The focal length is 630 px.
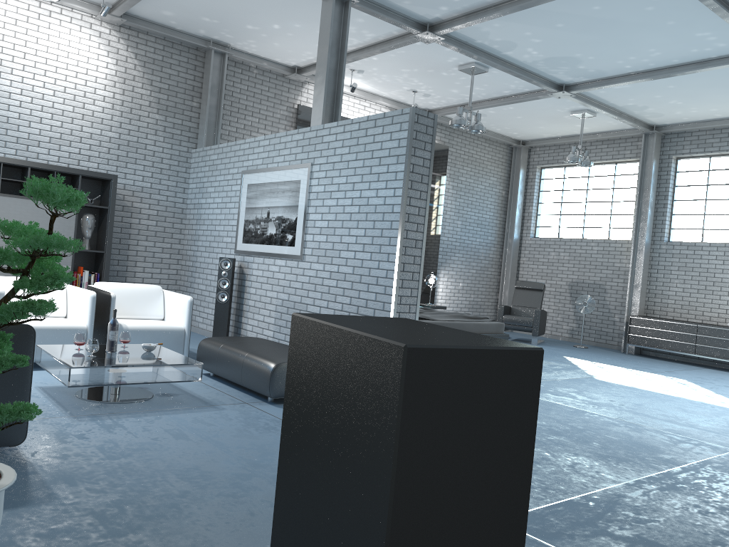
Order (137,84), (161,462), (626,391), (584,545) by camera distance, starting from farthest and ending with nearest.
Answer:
(137,84), (626,391), (161,462), (584,545)

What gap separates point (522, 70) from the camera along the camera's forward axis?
8.67 m

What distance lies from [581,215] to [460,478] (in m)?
12.7

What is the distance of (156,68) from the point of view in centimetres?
850

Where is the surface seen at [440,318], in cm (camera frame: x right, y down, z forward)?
(111, 65, 925)

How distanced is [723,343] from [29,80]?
1032 cm

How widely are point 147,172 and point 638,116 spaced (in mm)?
7847

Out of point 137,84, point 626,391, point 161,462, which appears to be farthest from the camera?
point 137,84

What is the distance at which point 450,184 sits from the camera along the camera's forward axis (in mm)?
12258

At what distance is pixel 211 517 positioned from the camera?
8.65ft

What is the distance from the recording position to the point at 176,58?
8660 mm

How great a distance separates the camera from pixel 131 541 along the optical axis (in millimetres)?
2354

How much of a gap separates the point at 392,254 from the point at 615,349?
7604mm

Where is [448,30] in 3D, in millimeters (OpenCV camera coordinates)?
(960, -2790, 7246)

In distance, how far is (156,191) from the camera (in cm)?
862

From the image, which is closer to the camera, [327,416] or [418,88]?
[327,416]

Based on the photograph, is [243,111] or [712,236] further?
[712,236]

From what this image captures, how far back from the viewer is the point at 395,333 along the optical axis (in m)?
0.60

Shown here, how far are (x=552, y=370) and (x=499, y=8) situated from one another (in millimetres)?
4350

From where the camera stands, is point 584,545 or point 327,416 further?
point 584,545

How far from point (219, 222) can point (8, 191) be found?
2416 millimetres

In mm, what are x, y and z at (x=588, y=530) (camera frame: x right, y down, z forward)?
(1018, 1170, 2870)

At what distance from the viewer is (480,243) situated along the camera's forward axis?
42.5 feet
